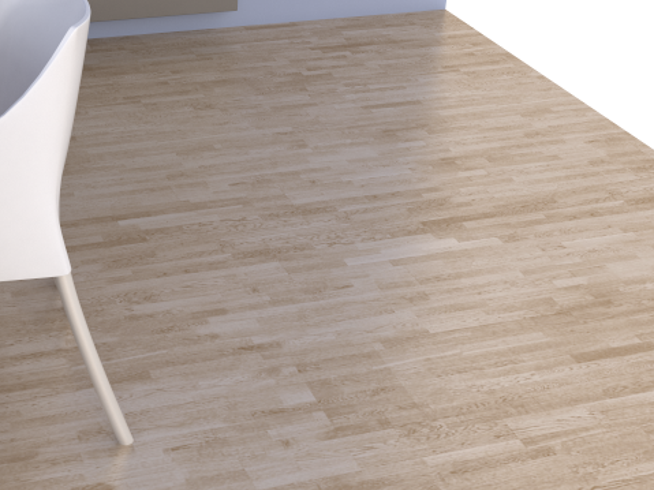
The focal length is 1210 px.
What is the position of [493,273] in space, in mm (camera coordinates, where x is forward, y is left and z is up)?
(2864, -385, -68)

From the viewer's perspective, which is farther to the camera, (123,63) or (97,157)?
(123,63)

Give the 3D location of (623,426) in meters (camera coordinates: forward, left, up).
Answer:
(2.37, -0.56, -0.35)

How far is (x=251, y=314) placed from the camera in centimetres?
264

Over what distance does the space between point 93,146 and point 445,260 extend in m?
1.08

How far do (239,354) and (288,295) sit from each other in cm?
26

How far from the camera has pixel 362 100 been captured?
3.77m

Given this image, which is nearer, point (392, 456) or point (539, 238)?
point (392, 456)

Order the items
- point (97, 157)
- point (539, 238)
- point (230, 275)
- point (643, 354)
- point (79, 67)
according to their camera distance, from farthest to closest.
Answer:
point (97, 157)
point (539, 238)
point (230, 275)
point (643, 354)
point (79, 67)

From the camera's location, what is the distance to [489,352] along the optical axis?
257 centimetres

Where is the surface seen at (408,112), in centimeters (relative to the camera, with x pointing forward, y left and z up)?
(370, -24, 40)

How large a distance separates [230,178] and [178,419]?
107cm

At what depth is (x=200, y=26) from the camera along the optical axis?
14.0ft

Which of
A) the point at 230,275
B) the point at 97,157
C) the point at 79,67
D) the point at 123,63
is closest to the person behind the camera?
the point at 79,67

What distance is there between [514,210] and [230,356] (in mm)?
1005

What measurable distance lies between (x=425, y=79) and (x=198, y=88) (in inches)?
28.9

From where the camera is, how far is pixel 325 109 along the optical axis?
3.68 metres

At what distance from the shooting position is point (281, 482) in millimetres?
2148

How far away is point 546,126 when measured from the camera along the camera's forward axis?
12.0 ft

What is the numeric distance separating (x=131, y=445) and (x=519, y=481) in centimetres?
71

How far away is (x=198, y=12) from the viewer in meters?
4.15

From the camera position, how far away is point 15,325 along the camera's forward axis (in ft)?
8.31
